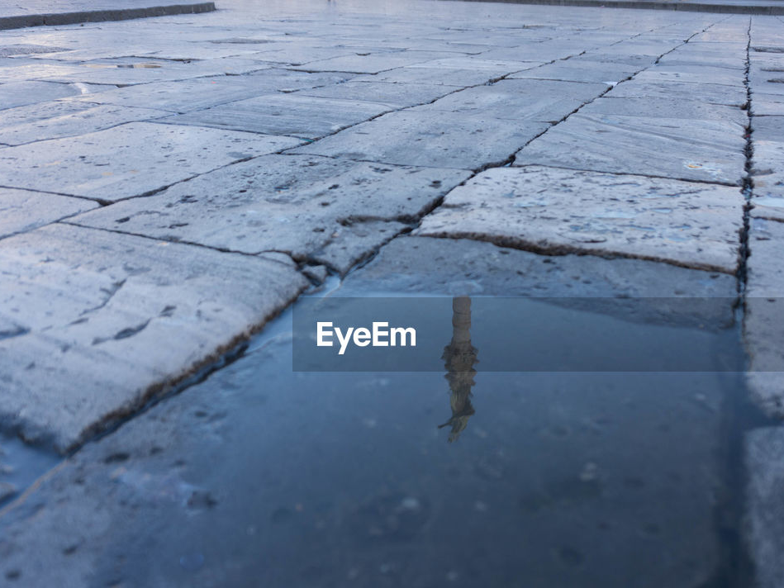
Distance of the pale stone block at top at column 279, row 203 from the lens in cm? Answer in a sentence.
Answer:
The pale stone block at top at column 279, row 203 lies at roughly 127cm from the camera.
